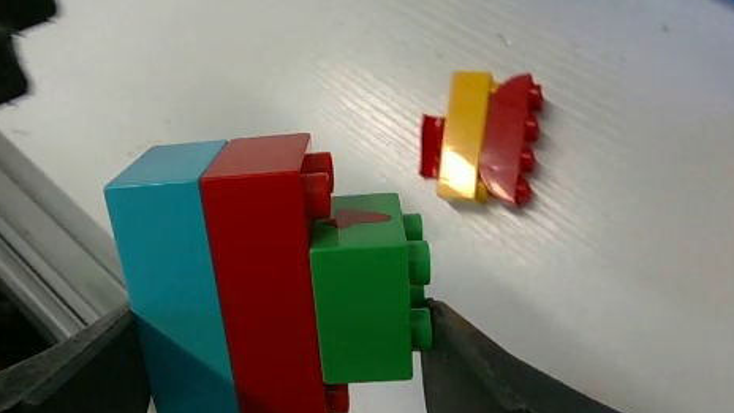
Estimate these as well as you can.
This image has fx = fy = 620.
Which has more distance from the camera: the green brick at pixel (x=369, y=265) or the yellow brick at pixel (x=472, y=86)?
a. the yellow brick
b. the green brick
a. the yellow brick
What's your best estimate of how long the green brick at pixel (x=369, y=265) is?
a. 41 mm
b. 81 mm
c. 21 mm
a. 41 mm
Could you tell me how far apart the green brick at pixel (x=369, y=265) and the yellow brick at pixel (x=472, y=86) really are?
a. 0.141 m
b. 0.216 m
b. 0.216 m
